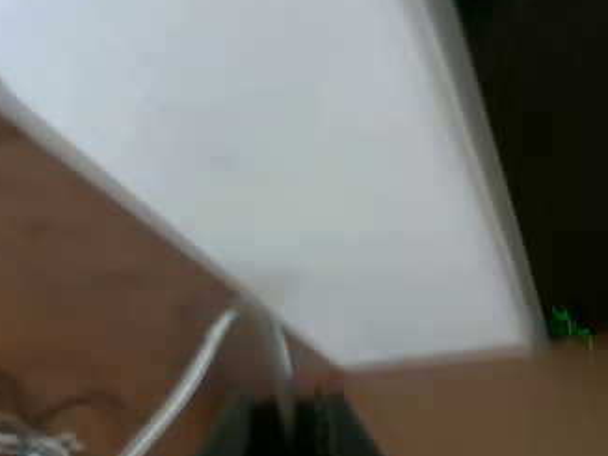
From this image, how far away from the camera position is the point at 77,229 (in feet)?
1.99

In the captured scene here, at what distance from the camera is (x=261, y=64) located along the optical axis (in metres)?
0.49

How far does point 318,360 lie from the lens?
3.804 ft

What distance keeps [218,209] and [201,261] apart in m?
0.14

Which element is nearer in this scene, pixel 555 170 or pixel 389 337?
pixel 389 337

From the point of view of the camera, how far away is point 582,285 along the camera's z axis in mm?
1070

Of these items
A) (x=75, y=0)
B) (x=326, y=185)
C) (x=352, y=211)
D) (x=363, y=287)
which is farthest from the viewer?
(x=363, y=287)

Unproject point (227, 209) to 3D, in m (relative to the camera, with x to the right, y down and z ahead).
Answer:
(-0.088, -0.021, 0.689)

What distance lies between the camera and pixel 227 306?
86.9 centimetres

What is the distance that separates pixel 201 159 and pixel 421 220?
0.28m

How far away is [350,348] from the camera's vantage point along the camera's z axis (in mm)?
1123

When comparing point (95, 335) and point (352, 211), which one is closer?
point (95, 335)

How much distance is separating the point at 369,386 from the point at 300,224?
545 mm

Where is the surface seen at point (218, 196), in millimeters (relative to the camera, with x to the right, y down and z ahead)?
(-95, -35, 665)

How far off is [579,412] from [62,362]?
32.11 inches

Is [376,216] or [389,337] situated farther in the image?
[389,337]

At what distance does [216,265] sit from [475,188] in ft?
1.15

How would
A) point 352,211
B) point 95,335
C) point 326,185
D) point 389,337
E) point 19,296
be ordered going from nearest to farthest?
point 19,296, point 95,335, point 326,185, point 352,211, point 389,337

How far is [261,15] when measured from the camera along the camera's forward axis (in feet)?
1.47

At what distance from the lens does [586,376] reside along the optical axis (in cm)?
100.7

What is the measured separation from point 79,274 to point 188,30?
0.909ft

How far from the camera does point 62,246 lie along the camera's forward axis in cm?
58.3

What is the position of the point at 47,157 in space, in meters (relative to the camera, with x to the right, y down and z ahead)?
(-0.254, -0.070, 0.587)
